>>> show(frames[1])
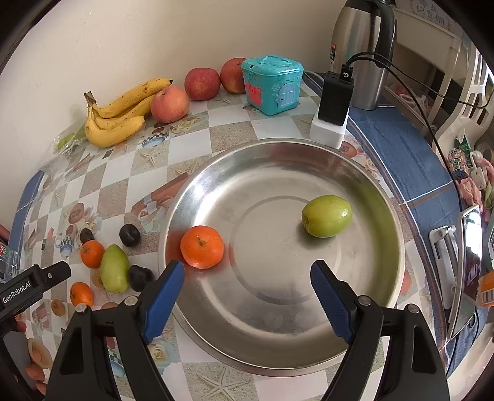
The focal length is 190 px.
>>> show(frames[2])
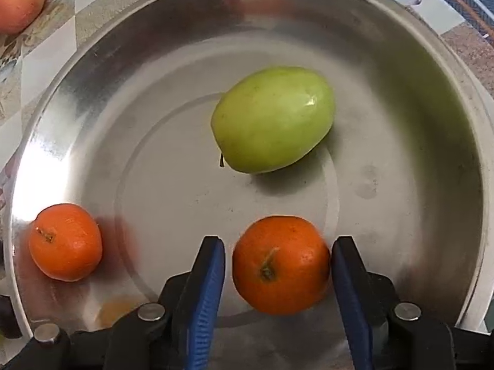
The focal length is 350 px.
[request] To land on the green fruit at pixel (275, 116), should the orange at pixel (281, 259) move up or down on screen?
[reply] up
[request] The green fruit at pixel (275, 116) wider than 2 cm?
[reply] yes
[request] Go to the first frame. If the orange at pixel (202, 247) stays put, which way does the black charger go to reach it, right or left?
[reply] left
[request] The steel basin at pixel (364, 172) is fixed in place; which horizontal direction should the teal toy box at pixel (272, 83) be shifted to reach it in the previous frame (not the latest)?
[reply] right
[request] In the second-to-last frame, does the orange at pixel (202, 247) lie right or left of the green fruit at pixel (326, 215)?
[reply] left
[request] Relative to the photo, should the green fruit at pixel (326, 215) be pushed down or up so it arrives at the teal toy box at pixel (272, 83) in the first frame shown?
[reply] up
